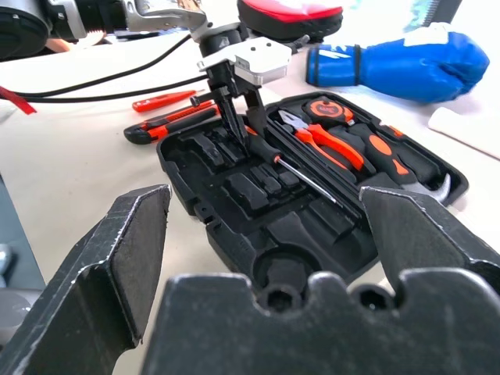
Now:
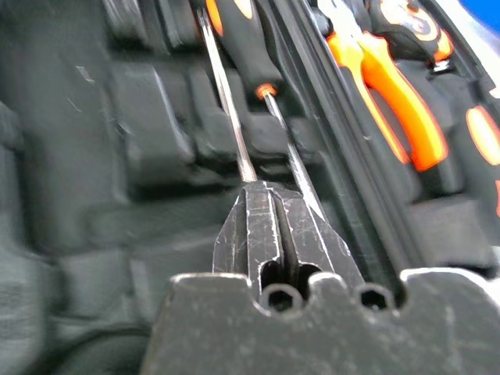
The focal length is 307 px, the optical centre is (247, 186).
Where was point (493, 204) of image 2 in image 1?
[394, 170]
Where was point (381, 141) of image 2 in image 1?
[335, 162]
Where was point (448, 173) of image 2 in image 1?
[372, 167]
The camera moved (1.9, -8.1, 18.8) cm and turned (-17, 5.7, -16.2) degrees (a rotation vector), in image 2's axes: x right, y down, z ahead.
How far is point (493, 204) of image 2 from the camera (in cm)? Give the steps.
Same point in image 1: (394, 170)
Lens distortion: small
Corrected for the turn = (394, 170) rotated by (17, -5.7, 16.2) degrees = (375, 117)
Disparity in x = 375 - 493 = -118 px
Pixels from centre = 375 - 247 = 128 px
Depth = (focal length * move right - pixels from centre * move ahead) / disparity = (307 * 1.9 - 128 * 18.8) / (-118) = (583.3 - 2406.4) / (-118) = -1823.1 / (-118) = 15.4 cm
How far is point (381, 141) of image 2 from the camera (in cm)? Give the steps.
Same point in image 1: (335, 162)
Lens distortion: small
Corrected for the turn = (335, 162) rotated by (17, -5.7, 16.2) degrees = (323, 91)
Disparity in x = 323 - 381 = -58 px
Pixels from centre = 323 - 247 = 76 px
Depth = (focal length * move right - pixels from centre * move ahead) / disparity = (307 * 1.9 - 76 * 18.8) / (-58) = (583.3 - 1428.8) / (-58) = -845.5 / (-58) = 14.6 cm
